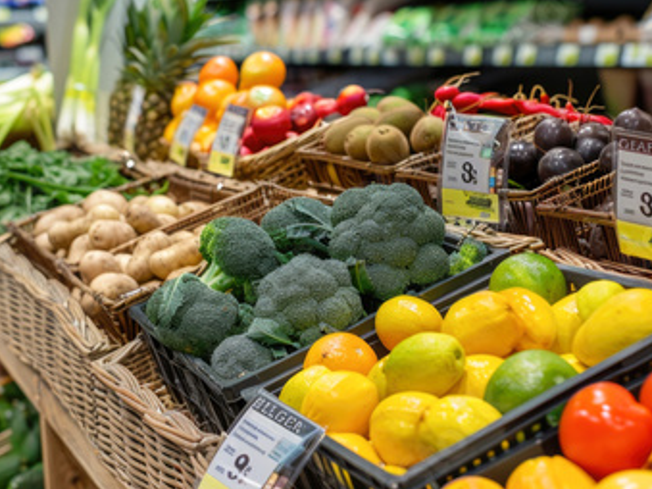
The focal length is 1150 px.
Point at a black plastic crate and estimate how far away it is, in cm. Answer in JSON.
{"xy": [229, 393], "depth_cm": 110.1}
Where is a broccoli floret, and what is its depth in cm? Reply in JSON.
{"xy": [389, 237], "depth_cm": 121.5}
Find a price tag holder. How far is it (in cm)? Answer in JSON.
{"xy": [254, 466], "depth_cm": 102.0}
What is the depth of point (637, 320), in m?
1.024
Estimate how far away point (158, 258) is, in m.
1.427
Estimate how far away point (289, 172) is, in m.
1.672
